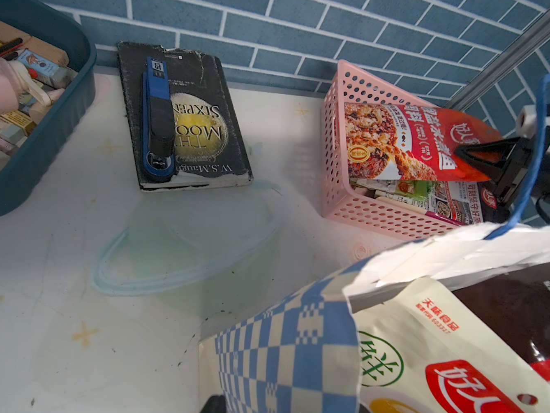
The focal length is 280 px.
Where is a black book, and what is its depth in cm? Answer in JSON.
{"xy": [211, 156], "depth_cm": 37.6}
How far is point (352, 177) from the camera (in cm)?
41.1
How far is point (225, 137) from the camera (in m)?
0.395
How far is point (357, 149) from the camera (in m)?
0.425
